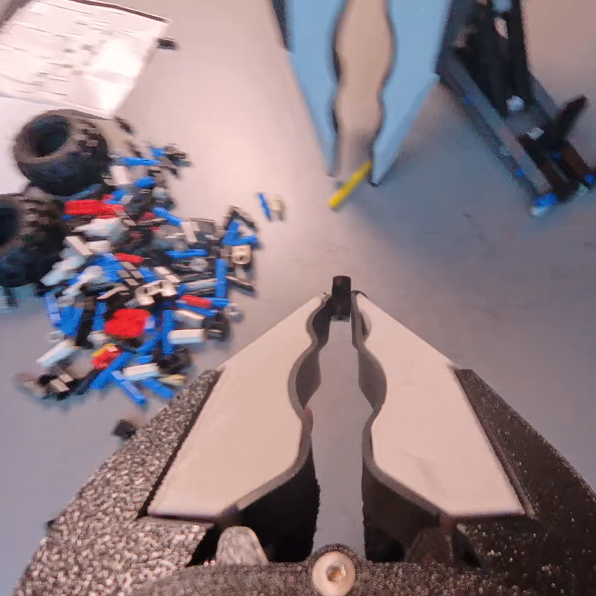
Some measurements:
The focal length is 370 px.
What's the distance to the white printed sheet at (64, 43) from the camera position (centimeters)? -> 33.7cm.
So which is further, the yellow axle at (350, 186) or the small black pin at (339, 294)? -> The yellow axle.
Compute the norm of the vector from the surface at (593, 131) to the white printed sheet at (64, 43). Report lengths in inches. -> 15.2in.
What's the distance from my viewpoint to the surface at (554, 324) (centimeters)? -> 17.4cm.
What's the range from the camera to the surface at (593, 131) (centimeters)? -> 21.8cm.
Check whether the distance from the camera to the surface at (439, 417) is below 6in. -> Yes.
